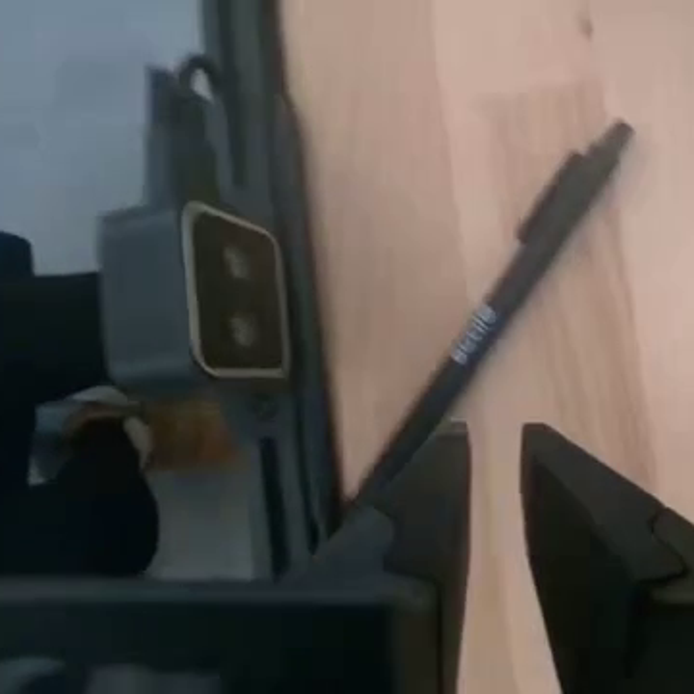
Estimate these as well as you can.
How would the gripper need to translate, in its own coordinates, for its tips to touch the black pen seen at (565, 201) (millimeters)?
right by 26 mm; up by 31 mm; forward by 85 mm
